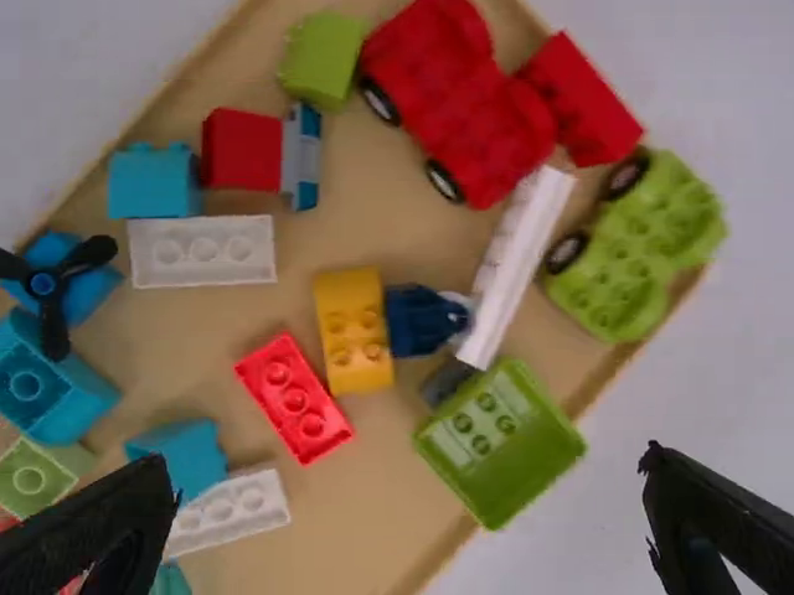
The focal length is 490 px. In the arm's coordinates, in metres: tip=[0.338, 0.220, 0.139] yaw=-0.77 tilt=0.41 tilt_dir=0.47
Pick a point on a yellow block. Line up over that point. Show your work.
Yellow block: at (352, 330)
Going straight down, the gripper lands at: (368, 354)
Gap right in the picture ≈ -0.008 m
Gap up in the picture ≈ 0.011 m
Picture right, in the arm's axes = (cos(yaw), sin(yaw)) = (cos(-0.77), sin(-0.77)) = (0.718, -0.696)
Picture up, in the arm's axes = (-sin(yaw), cos(yaw)) = (0.696, 0.718)
Move = gap right × picture right + gap up × picture up = -0.008 × (0.718, -0.696) + 0.011 × (0.696, 0.718) = (0.002, 0.013) m
Goal = tip + move = (0.338, 0.220) + (0.002, 0.013) = (0.340, 0.233) m
Length of the move = √(0.002² + 0.013²) = 0.013 m
Lined up before moving (within 0.02 m)? 0.013 < 0.02, so yes
